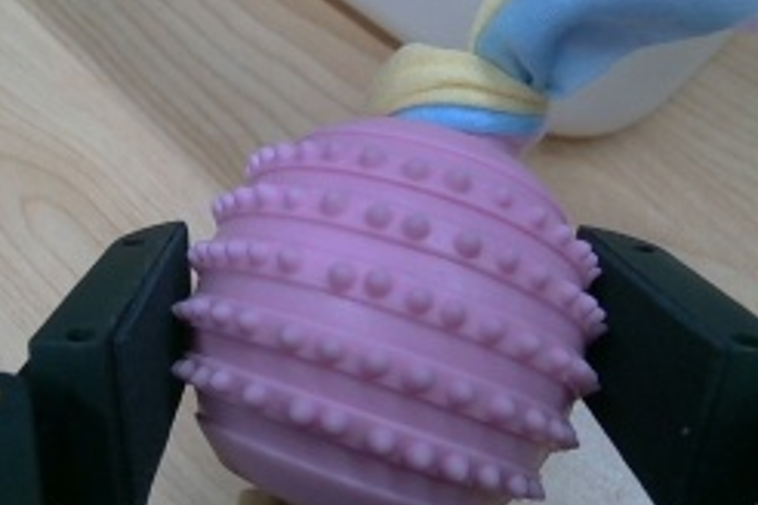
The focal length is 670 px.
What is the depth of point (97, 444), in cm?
7.0
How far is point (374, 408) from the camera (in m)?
0.07
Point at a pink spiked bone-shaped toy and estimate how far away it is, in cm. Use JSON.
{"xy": [392, 315], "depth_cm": 7.1}
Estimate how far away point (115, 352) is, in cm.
6.9
